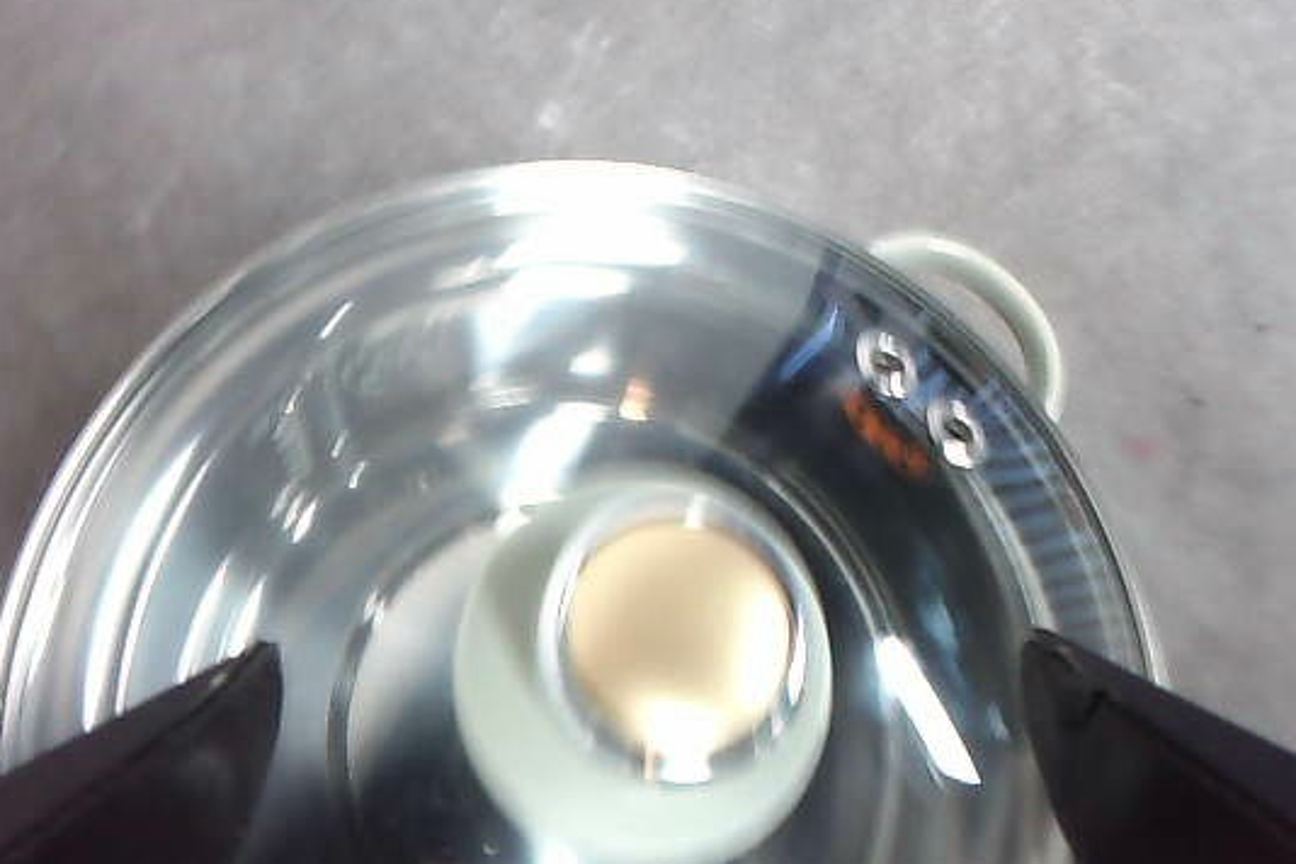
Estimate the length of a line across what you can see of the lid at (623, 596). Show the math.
Physical span ≈ 24.7 cm
Edges: (9, 593), (1130, 600)
Span in pixels = √((1130 − 9)² + (600 − 593)²) = 1121 px
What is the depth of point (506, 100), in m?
0.432
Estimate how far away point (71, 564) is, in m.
0.219
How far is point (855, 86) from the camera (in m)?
0.473
